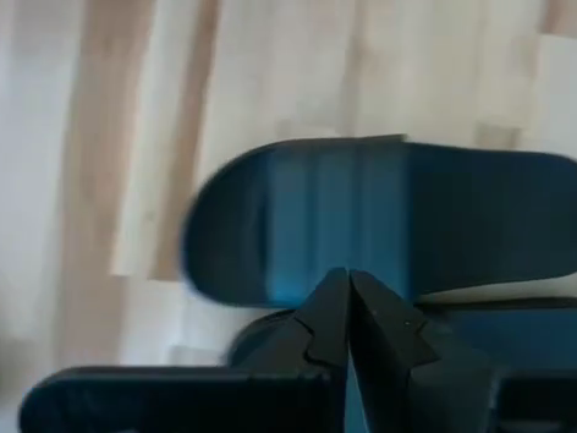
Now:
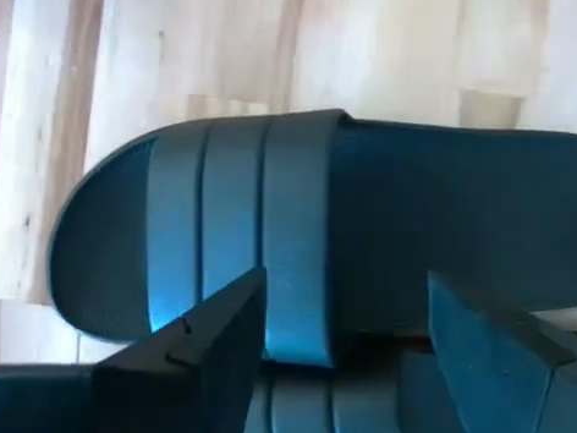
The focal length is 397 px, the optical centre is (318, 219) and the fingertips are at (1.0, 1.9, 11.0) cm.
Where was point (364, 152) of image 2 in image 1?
[420, 163]
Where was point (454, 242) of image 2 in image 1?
[480, 226]
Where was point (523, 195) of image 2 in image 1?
[526, 194]
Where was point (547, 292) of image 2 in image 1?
[542, 265]
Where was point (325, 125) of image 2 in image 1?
[400, 147]
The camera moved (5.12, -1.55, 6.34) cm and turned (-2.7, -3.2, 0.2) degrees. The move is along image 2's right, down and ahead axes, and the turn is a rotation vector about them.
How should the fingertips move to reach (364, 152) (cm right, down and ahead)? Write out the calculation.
Same point in image 1: (420, 163)
Lens distortion: small
With the camera's turn undone = (420, 163) rotated by (2.7, 3.2, -0.2) degrees = (445, 142)
Disparity in x = 445 − 364 = 81 px
Pixels from centre = 445 − 318 = 127 px
Depth = (focal length × move right − pixels from centre × move ahead) ÷ disparity = (397 × 5.12 − 127 × 6.34) ÷ 81 = (2032.64 − 805.18) ÷ 81 = 1227.46 ÷ 81 = 15.2 cm
Right of the camera = (x − centre x) × depth ÷ focal length = (364 − 318) × 15.2 ÷ 397 = 1.8 cm
Down from the camera = (y − centre y) × depth ÷ focal length = (152 − 219) × 15.2 ÷ 397 = -2.6 cm
From the fingertips = (right, down, depth) − fingertips = (1.8, -2.6, 15.2) − (1.0, 1.9, 11.0) = (0.8, -4.5, 4.2) cm
Would the fingertips close on that exact spot? no
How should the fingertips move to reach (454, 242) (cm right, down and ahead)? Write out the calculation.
Same point in image 1: (480, 226)
Lens distortion: small
With the camera's turn undone = (480, 226) rotated by (2.7, 3.2, -0.2) degrees = (507, 207)
Disparity in x = 507 − 454 = 53 px
Pixels from centre = 507 − 318 = 189 px
Depth = (focal length × move right − pixels from centre × move ahead) ÷ disparity = (397 × 5.12 − 189 × 6.34) ÷ 53 = (2032.64 − 1198.26) ÷ 53 = 834.38 ÷ 53 = 15.7 cm
Right of the camera = (x − centre x) × depth ÷ focal length = (454 − 318) × 15.7 ÷ 397 = 5.4 cm
Down from the camera = (y − centre y) × depth ÷ focal length = (242 − 219) × 15.7 ÷ 397 = 0.9 cm
From the fingertips = (right, down, depth) − fingertips = (5.4, 0.9, 15.7) − (1.0, 1.9, 11.0) = (4.4, -1.0, 4.7) cm
Would the fingertips close on that exact spot? no
